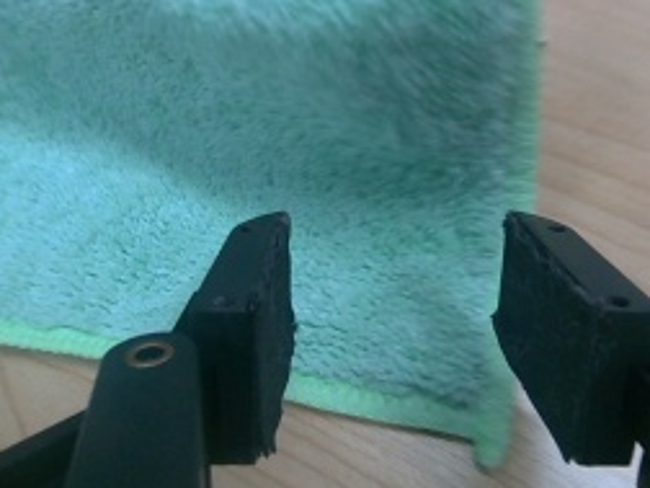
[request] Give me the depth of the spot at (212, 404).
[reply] 74 mm.
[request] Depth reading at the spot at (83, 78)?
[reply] 162 mm.
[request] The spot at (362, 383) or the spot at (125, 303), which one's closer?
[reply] The spot at (362, 383).
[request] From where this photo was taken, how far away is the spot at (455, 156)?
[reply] 118 mm.
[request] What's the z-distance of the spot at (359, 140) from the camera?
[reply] 125 mm.
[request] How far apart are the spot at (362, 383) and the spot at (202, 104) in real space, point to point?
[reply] 80 mm.
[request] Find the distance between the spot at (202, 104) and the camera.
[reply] 142 mm.
